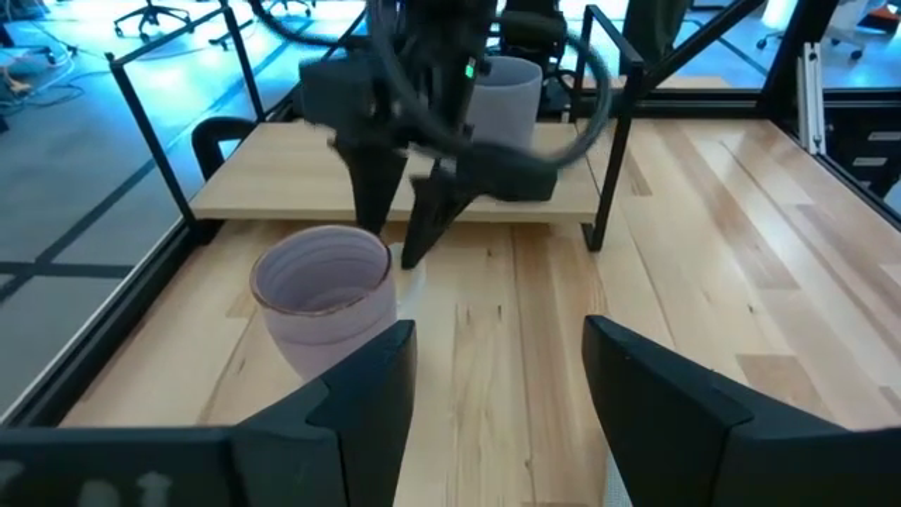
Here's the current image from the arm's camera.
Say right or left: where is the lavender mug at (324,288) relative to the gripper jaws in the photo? left
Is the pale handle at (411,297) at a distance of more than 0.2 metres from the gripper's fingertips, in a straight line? yep
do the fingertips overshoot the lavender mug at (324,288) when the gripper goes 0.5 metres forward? yep
